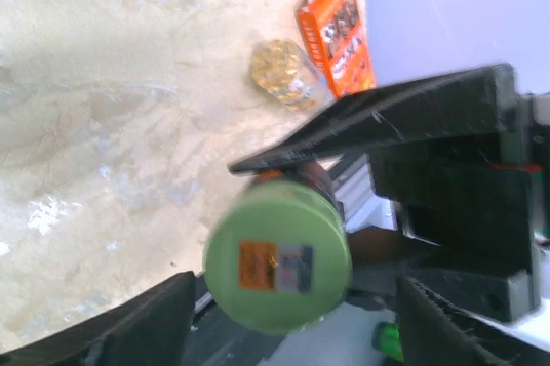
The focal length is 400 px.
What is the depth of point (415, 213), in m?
0.218
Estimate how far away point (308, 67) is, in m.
0.375
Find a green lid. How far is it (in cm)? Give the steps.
Position in the image: (278, 266)
Edge pixels: (207, 282), (344, 232)
Size in the image = sqrt((344 - 207)^2 + (282 - 232)^2) = 146 px
Actual size: about 4.8 cm
Depth = focal length * actual size / size in the image = 400 * 4.8 / 146 = 13.2 cm
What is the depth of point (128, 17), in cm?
26.4
